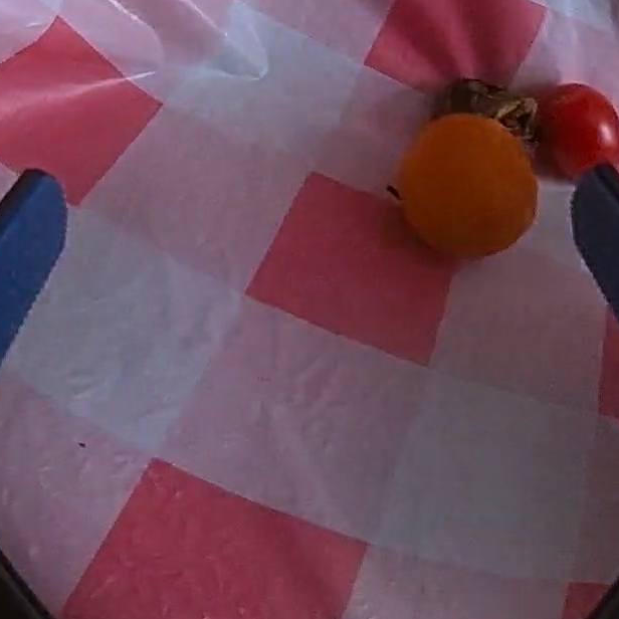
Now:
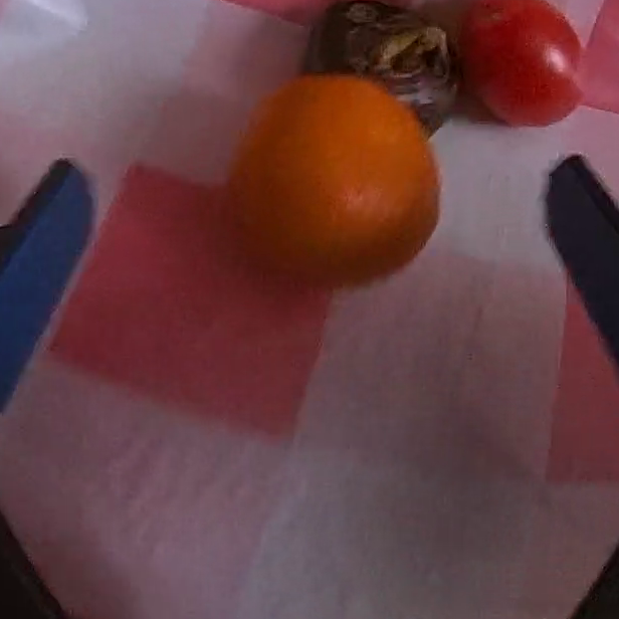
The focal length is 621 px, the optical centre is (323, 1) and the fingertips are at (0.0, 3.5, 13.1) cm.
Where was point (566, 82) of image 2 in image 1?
[611, 151]
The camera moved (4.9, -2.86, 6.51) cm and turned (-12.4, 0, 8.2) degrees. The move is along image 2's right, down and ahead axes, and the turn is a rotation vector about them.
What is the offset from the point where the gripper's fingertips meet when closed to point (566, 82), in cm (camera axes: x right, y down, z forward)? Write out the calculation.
In image 1: (611, 151)
Lens distortion: too large to triangulate
Depth by eye ≈ 15.6 cm
Right of the camera ≈ 6.5 cm
Down from the camera ≈ 2.2 cm
From the fingertips = (right, down, depth) − fingertips = (6.5, 2.2, 15.6) − (0.0, 3.5, 13.1) = (6.5, -1.3, 2.5) cm
If I closed now, would that point be between the fingertips? no
